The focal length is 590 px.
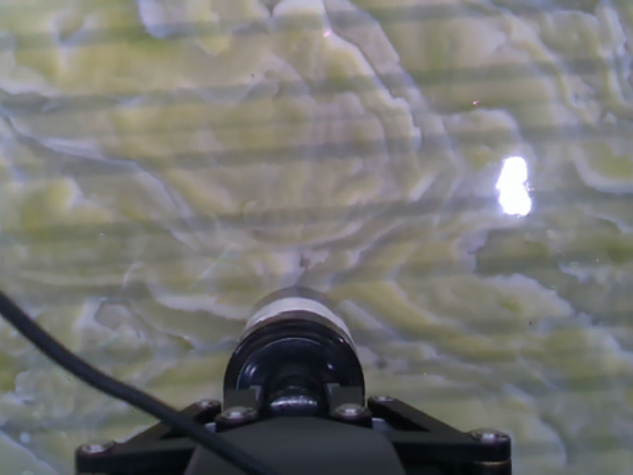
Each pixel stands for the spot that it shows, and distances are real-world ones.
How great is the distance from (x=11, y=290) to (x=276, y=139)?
19.2 cm

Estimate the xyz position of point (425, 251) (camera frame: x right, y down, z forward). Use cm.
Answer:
(6.9, 0.9, 37.9)

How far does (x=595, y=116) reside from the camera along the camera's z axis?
37.7 cm

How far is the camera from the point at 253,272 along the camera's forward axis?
1.235 ft

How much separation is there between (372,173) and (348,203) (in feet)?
0.079

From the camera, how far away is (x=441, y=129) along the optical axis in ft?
1.229

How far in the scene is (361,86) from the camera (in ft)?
1.220

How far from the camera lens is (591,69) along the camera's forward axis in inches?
14.77

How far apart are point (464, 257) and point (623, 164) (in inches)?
4.51

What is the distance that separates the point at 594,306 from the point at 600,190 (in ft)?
0.241

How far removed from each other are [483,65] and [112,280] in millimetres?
268

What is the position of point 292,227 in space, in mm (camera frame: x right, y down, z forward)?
(-15, -6, 376)

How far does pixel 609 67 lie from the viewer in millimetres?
376

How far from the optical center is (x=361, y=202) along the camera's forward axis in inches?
14.80

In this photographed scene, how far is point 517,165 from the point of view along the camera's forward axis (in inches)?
14.84

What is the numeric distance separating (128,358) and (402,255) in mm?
186

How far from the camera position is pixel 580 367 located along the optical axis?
38.5 centimetres

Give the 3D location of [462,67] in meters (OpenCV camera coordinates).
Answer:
(0.091, -0.106, 0.373)
